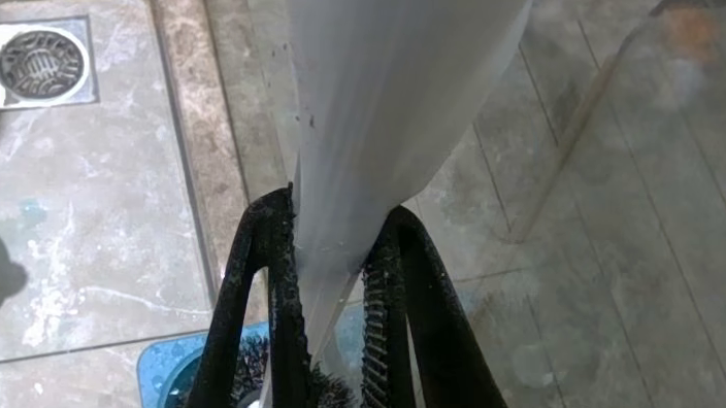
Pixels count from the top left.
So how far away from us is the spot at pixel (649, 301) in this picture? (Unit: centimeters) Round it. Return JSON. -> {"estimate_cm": 67}
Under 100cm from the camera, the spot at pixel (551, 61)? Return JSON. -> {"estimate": true}
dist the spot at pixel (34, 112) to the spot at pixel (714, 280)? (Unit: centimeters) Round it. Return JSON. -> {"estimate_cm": 68}
